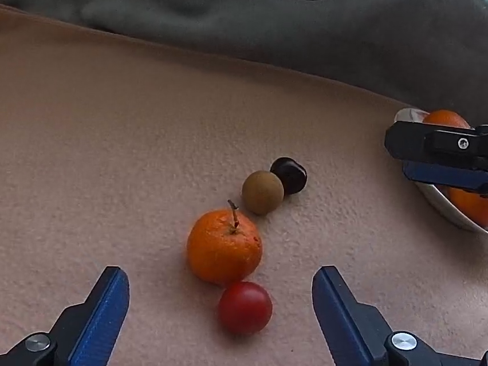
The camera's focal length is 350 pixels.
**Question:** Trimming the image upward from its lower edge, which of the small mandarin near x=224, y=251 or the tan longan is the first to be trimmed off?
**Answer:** the small mandarin

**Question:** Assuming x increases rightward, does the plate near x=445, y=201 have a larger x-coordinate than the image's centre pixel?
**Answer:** yes

